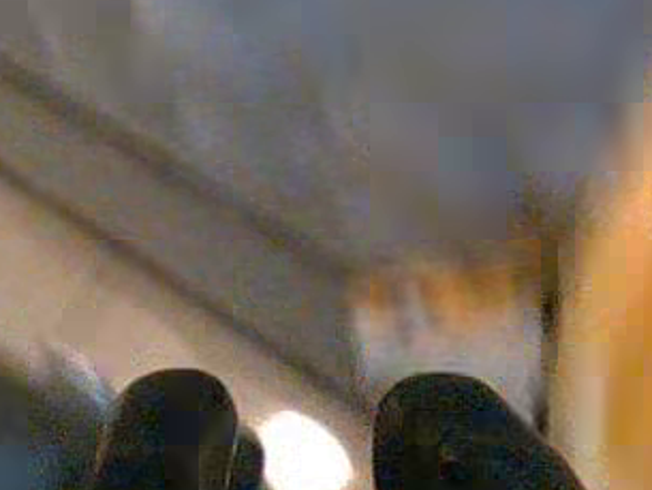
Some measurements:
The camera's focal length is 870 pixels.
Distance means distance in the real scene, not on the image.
the spot at 219,473–the spot at 379,448 distance - 2.7cm
camera range to the spot at 3,289 - 65.6cm
the spot at 219,473 camera range - 7.9cm
the spot at 189,341 z distance from camera - 62.4cm
the spot at 189,341 / the spot at 390,469 distance - 54.2cm
